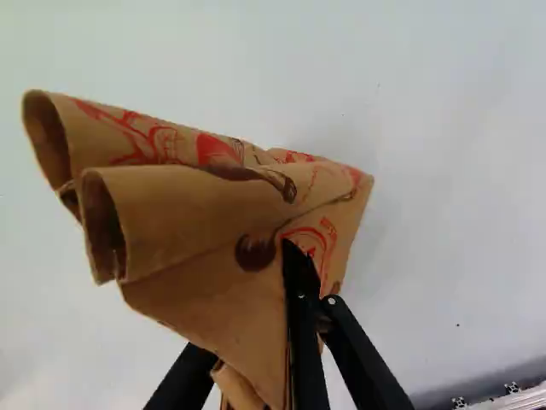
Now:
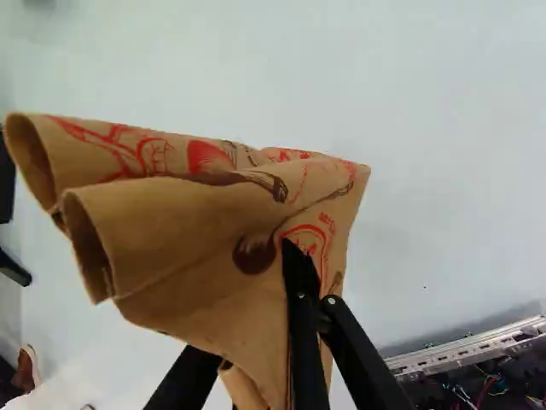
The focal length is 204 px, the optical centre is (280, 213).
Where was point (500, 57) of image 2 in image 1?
out of view
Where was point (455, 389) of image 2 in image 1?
out of view
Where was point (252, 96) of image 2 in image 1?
[189, 30]
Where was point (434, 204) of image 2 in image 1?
[480, 204]
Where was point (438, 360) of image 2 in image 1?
out of view
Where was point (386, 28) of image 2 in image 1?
out of view
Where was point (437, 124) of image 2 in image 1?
[492, 73]
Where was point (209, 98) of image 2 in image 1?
[123, 38]
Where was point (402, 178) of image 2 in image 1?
[433, 162]
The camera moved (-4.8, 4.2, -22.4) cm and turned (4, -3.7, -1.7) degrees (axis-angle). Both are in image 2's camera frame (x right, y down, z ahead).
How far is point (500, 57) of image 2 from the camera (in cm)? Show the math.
Same point in image 1: out of view, so can't triangulate
Depth by eye ≈ 45.9 cm
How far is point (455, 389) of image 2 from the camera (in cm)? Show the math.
Same point in image 1: out of view, so can't triangulate
Depth by eye ≈ 46.9 cm
